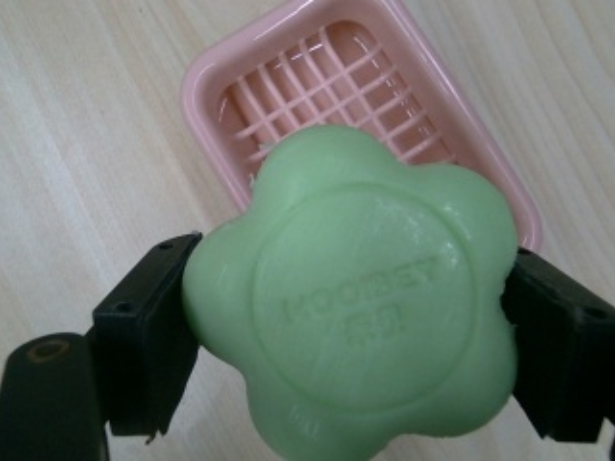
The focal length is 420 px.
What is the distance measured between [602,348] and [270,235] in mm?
55

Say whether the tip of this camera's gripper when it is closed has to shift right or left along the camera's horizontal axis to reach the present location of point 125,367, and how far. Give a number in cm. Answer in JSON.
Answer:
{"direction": "left", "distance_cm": 3.5}

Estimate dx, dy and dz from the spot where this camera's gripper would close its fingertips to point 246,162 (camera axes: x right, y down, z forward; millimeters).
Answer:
(-27, -30, 34)

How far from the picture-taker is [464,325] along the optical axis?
0.229 ft

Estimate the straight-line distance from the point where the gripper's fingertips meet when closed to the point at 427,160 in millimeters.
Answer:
70

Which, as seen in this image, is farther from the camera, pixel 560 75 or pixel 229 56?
pixel 560 75

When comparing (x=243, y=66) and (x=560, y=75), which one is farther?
(x=560, y=75)

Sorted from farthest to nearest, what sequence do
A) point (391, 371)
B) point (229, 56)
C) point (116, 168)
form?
point (116, 168) → point (229, 56) → point (391, 371)

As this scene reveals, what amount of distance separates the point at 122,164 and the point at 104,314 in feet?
0.391

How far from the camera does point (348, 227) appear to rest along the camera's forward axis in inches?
2.65

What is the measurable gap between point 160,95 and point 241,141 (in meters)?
0.049

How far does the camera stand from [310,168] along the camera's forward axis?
0.070 m

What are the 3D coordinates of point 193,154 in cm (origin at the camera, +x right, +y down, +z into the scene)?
(-4.7, -3.1, 16.9)

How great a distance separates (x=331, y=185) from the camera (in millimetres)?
69

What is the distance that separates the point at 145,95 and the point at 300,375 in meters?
0.144

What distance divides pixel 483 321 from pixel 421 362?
0.044 ft

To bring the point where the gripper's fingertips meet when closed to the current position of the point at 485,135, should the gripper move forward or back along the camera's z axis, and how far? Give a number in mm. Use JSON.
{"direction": "forward", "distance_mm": 32}

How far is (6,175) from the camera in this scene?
6.50 inches

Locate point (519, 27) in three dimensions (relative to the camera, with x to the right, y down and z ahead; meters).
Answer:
(0.089, -0.085, 0.177)

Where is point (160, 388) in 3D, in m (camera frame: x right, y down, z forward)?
(-0.025, 0.027, 0.071)

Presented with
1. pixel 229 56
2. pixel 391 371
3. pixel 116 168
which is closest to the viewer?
pixel 391 371

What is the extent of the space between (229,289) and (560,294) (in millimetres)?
56

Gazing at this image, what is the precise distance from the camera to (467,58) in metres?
0.176

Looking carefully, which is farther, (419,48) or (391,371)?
(419,48)

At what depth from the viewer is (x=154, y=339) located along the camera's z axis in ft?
0.224

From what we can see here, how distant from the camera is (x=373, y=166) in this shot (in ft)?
0.232

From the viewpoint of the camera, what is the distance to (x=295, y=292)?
69mm
